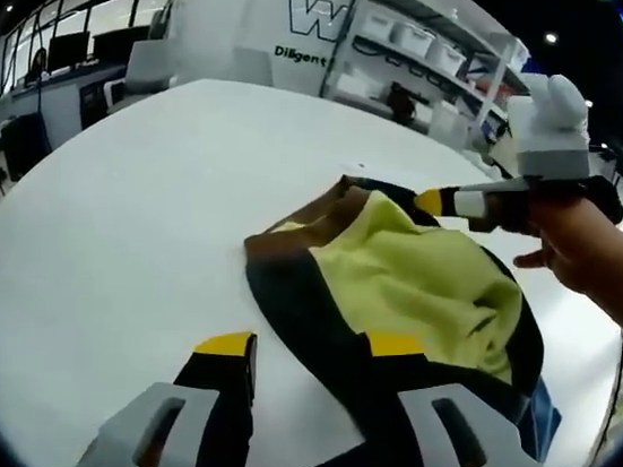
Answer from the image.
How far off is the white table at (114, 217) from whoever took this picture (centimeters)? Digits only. 15.2
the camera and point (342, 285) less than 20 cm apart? Yes.
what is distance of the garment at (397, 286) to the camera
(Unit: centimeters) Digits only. 15.9
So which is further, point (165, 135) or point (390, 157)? point (390, 157)
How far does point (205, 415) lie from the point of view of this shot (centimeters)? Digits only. 4.9
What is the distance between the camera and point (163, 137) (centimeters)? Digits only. 27.2
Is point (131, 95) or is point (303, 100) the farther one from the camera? point (131, 95)
